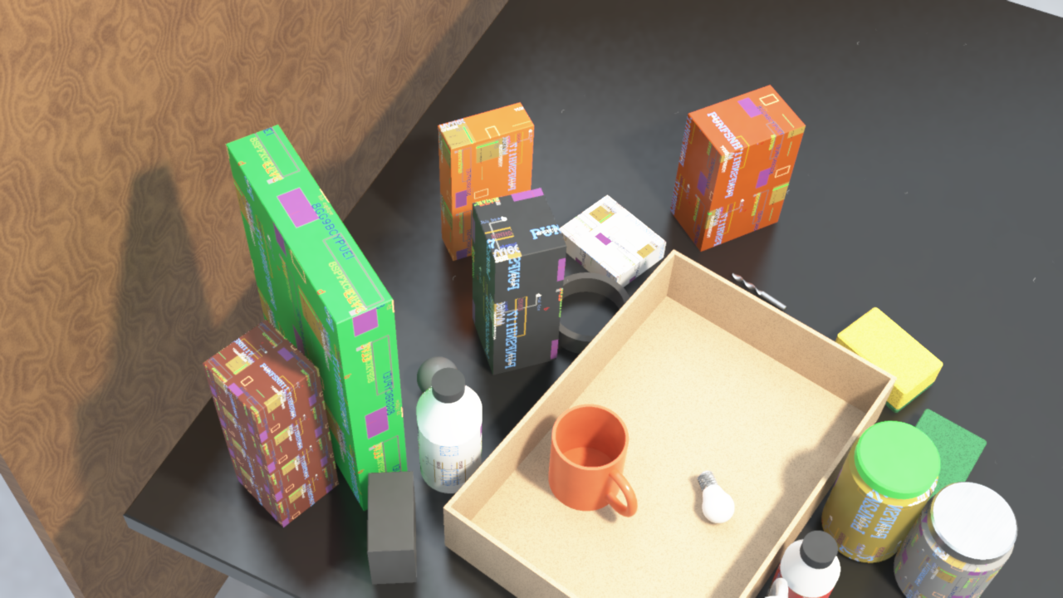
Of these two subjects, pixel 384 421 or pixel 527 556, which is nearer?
pixel 384 421

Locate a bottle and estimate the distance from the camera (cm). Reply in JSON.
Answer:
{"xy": [448, 432], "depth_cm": 115.0}

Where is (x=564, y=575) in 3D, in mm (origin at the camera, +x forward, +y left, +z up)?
(1185, -30, -257)

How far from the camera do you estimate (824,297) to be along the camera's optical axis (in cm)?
139.7

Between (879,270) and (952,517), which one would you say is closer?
(952,517)

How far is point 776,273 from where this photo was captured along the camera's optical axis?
4.641 ft

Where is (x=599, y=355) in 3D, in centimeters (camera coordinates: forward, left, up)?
(128.8, -6.8, -5.6)

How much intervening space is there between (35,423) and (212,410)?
0.167m

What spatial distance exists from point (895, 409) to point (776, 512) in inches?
7.10

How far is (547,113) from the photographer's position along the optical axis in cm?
155.3

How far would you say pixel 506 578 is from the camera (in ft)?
3.807

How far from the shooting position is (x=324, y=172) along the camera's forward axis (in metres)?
1.641

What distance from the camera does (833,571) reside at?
1.099 metres

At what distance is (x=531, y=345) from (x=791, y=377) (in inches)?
10.79

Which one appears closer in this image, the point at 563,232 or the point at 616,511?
the point at 616,511

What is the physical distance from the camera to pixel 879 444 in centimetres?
112.6

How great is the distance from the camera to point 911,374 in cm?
129.2

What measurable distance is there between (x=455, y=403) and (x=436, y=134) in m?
0.484
